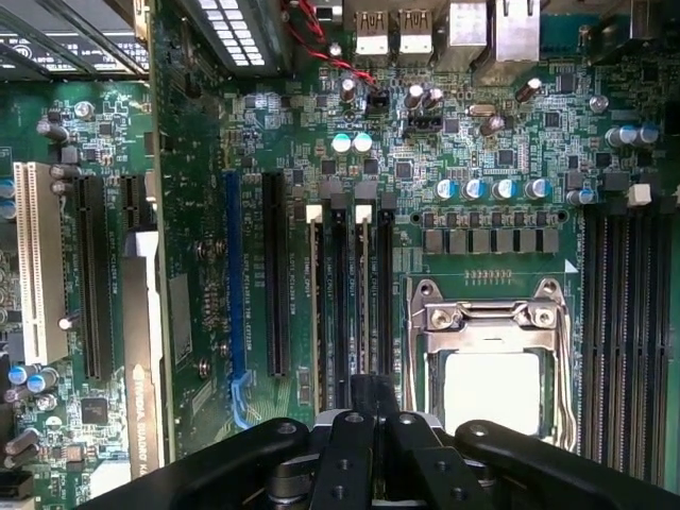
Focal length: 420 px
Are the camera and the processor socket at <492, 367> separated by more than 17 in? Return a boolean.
false
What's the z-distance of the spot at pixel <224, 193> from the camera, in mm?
176 mm
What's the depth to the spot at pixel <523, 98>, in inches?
7.2 in
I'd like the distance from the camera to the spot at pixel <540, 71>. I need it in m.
0.185 m
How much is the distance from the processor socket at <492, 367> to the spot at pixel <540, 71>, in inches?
5.3 in
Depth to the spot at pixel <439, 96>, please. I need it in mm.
173 mm
